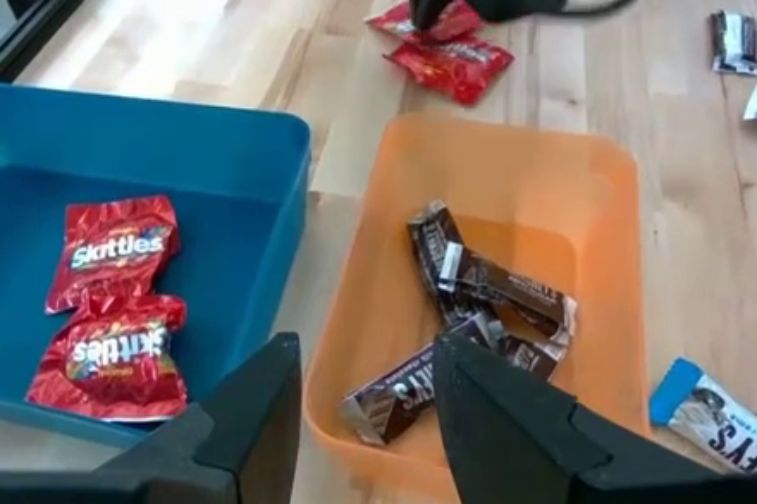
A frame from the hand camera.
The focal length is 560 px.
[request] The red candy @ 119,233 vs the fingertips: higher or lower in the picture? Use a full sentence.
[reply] The red candy @ 119,233 is higher in the picture.
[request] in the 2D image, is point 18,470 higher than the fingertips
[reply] No.
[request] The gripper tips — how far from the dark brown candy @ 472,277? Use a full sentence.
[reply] Measured from the fingertips, the dark brown candy @ 472,277 is 19.4 centimetres away.
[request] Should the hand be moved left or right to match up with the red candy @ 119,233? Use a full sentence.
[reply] Relative to my fingers, the red candy @ 119,233 is on my left.
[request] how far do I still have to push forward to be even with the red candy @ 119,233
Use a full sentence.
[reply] In the gripper's forward direction, the gap from the tips to the red candy @ 119,233 measures 22.3 centimetres.
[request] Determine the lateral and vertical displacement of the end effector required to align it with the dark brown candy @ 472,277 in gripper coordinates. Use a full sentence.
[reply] To center the dark brown candy @ 472,277 on the tool axis, the gripper moves 6.9 centimetres to the right and 5.3 centimetres down.
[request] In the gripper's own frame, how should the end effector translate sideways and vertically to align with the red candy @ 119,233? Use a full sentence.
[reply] The alignment correction needed for the red candy @ 119,233 in the gripper's own frame is 13.0 centimetres to the left and 4.4 centimetres down.
